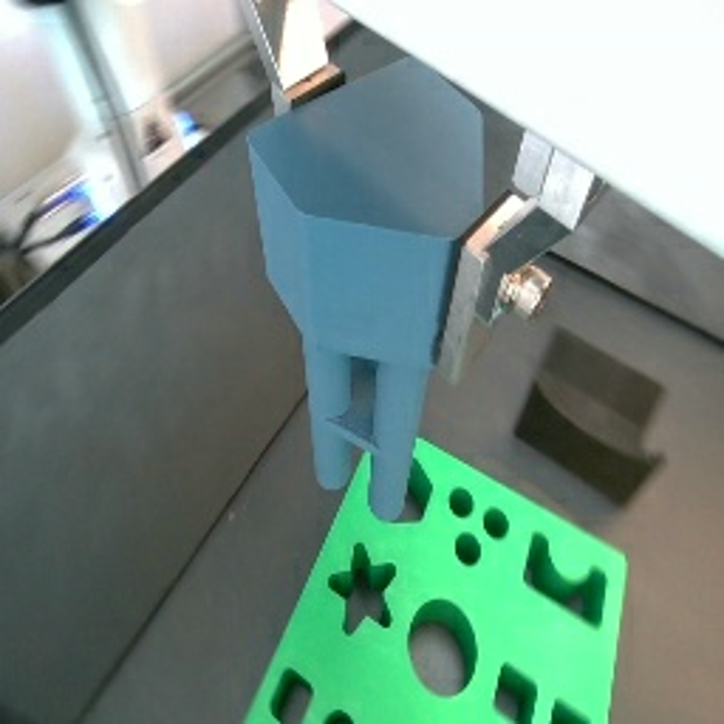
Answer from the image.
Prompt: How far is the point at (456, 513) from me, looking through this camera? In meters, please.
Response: 0.421 m, roughly.

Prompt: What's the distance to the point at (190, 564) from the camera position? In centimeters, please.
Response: About 42.1 cm from the camera.

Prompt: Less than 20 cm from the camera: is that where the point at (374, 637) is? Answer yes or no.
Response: no

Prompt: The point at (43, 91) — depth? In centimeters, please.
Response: About 73.0 cm from the camera.

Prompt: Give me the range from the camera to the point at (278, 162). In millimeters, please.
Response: Looks like 132 mm.

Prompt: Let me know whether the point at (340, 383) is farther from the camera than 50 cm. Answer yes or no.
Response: no

